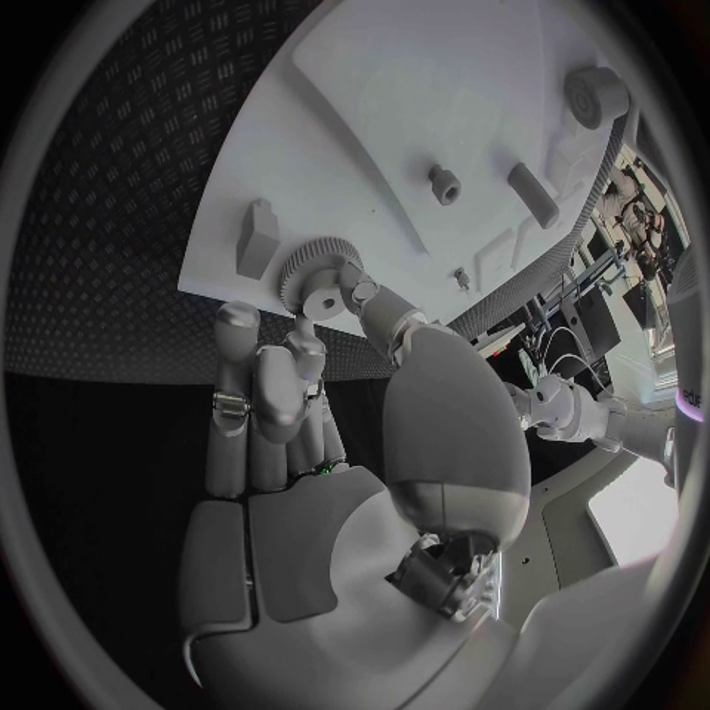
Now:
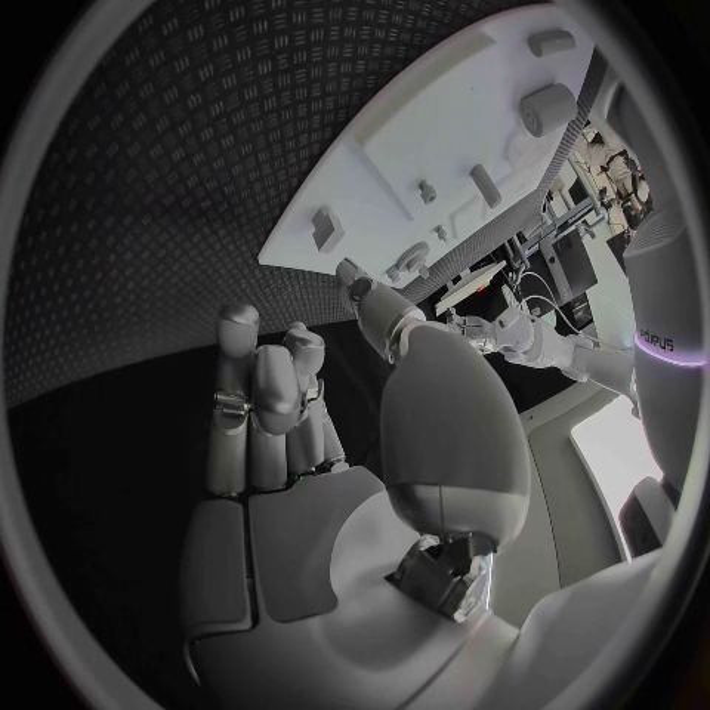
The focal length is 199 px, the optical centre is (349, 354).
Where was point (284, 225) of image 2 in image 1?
[203, 232]
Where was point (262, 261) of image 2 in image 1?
[187, 286]
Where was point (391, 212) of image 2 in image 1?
[388, 231]
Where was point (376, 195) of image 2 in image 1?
[358, 194]
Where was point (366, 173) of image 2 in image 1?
[332, 145]
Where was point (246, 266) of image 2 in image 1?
[171, 293]
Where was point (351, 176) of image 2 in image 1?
[304, 148]
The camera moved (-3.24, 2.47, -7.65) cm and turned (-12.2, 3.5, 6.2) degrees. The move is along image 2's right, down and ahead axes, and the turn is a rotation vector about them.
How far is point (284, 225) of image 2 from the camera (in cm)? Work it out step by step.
Match in image 1: (203, 232)
Lens distortion: too large to triangulate
Depth by eye ~ 13.7 cm
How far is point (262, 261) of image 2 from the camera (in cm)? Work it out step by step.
Match in image 1: (187, 286)
Lens distortion: too large to triangulate
Depth by eye ~ 15.7 cm
